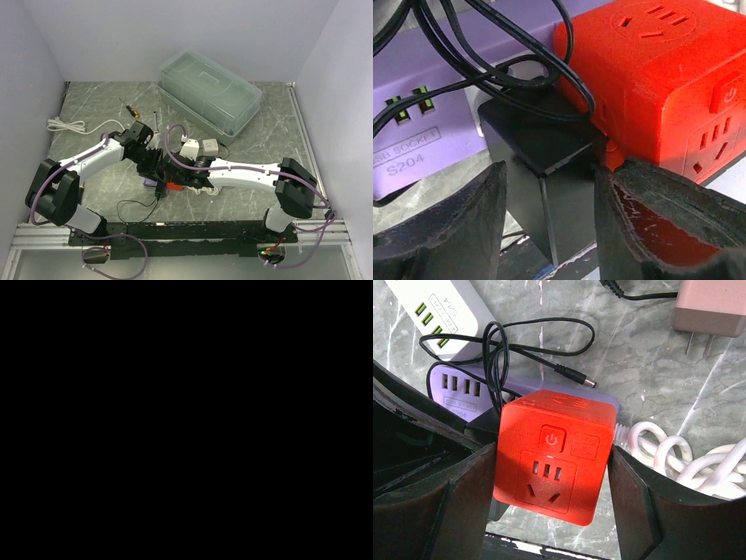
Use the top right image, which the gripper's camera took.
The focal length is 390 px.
<question>If you measured from the camera, would pixel (563, 230) or pixel (647, 48) be closer?</question>
<answer>Pixel (647, 48).</answer>
<question>please estimate depth for the plug at (544, 146)</question>
<answer>5.4 inches.</answer>
<question>From the plug at (544, 146), how far is pixel (547, 226)?</question>
<answer>1.3 inches.</answer>
<question>Say the depth of pixel (634, 203).</question>
<answer>4.0 inches.</answer>
<question>I need the actual distance from pixel (674, 42) to pixel (399, 251), not the on-screen one.</question>
<answer>4.0 inches.</answer>
<question>From this vantage point, how far off is pixel (674, 42)?</question>
<answer>5.0 inches.</answer>
<question>Depth reading at pixel (547, 226)?</question>
<answer>5.9 inches.</answer>
<question>Along the viewing direction, how far away is pixel (399, 251)?</question>
<answer>2.7 inches.</answer>
